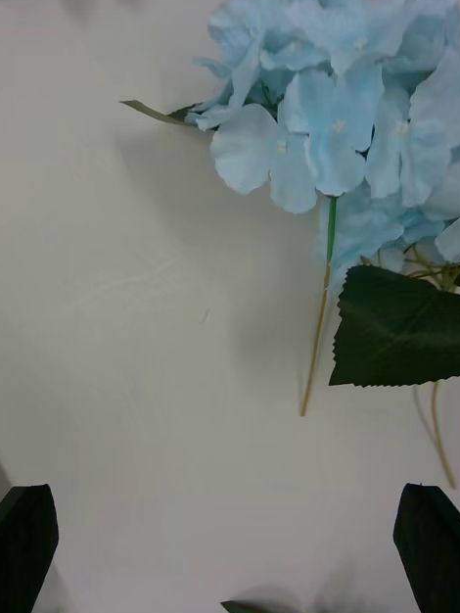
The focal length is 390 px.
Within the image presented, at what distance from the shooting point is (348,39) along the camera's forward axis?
5.96 inches

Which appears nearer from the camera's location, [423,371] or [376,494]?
[423,371]

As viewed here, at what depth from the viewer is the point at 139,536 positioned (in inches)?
13.83

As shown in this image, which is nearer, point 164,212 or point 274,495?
point 164,212

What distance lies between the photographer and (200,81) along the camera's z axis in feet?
0.838

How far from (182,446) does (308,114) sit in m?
0.270

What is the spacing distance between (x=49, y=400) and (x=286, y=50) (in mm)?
300

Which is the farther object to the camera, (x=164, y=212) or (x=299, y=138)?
(x=164, y=212)

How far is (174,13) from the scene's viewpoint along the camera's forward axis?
246 mm

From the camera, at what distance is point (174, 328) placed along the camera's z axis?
0.983ft

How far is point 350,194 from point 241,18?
0.106 meters

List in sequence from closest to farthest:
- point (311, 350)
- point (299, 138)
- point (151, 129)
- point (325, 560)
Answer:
point (299, 138) < point (151, 129) < point (311, 350) < point (325, 560)

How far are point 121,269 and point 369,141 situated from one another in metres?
0.194

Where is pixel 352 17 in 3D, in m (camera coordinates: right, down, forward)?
(0.050, -0.118, 0.155)

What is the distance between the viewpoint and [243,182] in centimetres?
19.1

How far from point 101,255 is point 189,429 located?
0.521ft

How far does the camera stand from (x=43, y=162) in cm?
27.0

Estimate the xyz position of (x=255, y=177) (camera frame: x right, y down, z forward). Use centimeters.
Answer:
(1.3, -6.3, 18.9)

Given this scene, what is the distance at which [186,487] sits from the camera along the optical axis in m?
0.337

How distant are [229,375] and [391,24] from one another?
239mm

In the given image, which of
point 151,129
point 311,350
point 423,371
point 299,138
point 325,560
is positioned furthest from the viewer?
point 325,560

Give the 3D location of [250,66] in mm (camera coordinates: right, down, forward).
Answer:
(9, -105, 166)

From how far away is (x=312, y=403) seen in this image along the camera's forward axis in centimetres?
31.4
